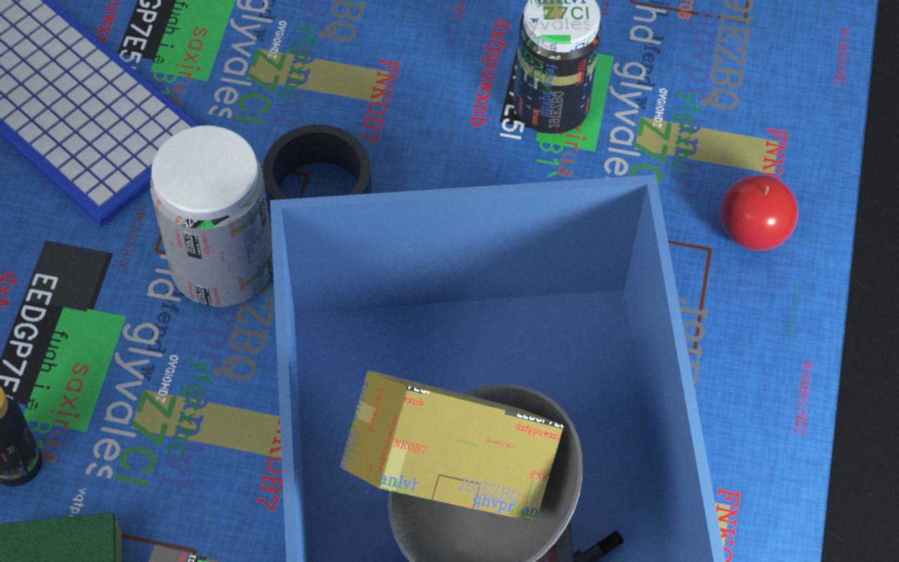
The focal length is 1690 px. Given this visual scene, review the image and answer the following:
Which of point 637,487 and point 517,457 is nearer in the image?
point 517,457

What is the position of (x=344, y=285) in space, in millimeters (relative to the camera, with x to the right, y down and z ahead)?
(-87, 4, 1408)

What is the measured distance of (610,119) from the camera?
1.551 meters

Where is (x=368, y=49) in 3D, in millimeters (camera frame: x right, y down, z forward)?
(-76, -217, 1586)

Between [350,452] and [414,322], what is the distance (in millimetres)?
264

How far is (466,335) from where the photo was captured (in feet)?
4.705

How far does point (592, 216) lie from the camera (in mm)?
1348

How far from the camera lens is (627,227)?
136.9 centimetres

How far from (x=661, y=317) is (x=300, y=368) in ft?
1.037

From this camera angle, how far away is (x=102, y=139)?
4.953 feet

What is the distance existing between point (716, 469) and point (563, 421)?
0.690 ft

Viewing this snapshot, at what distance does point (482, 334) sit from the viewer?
1435 mm

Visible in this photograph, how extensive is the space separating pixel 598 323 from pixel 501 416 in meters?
0.278

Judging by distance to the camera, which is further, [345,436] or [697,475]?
[345,436]

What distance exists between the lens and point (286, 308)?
1.260 metres

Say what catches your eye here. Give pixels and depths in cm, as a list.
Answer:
- jar (213, 215): 132.1 cm

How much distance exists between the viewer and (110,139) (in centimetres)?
151.0

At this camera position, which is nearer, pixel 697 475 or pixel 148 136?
pixel 697 475
